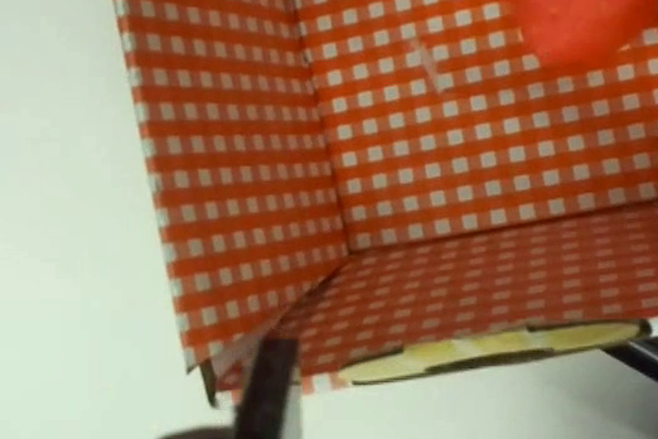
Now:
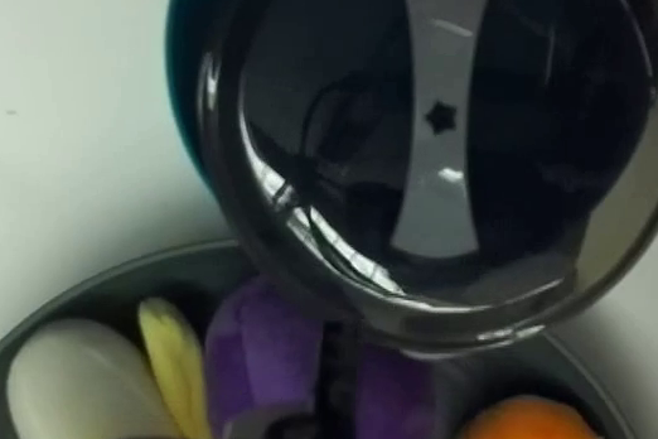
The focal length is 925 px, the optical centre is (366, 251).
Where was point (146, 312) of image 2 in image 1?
out of view
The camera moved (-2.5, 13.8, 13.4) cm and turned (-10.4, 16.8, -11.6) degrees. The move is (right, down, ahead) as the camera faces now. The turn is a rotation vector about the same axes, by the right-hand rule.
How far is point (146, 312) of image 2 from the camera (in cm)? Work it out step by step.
Same point in image 1: out of view, so can't triangulate
Depth: about 27.8 cm
